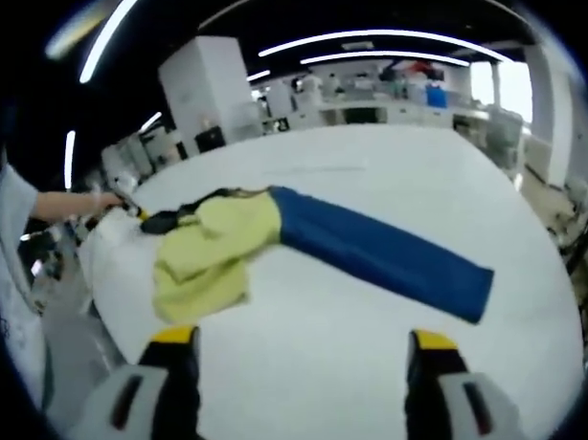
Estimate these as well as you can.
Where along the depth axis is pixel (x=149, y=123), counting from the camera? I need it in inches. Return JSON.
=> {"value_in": 151.3}
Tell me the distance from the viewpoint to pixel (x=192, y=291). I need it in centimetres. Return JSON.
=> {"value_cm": 25.7}
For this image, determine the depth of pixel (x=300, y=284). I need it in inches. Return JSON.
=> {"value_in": 9.1}
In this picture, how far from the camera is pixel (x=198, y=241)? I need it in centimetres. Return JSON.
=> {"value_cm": 35.7}
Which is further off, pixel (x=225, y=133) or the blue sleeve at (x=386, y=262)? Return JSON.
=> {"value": "pixel (x=225, y=133)"}
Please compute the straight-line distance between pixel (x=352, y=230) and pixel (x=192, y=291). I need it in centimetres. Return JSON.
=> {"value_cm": 25.8}
